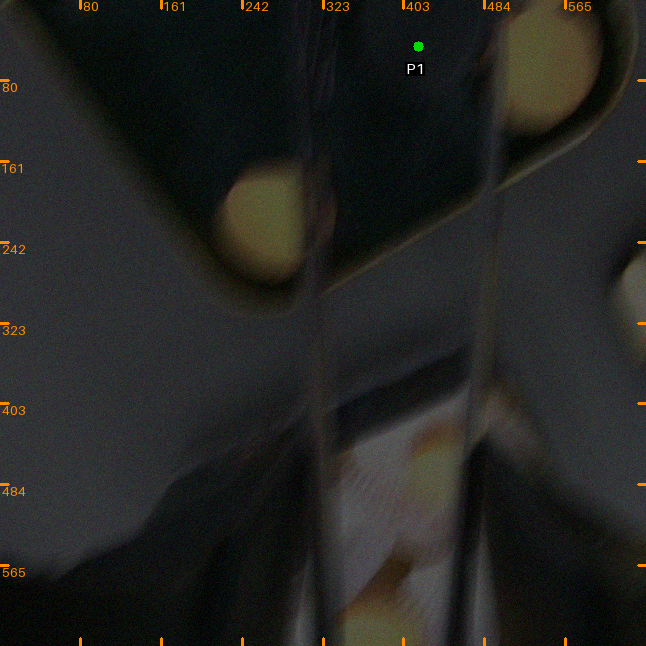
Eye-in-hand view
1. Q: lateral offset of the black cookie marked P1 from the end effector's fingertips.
Right 0.4 inches.
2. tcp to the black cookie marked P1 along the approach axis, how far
5.8 inches.
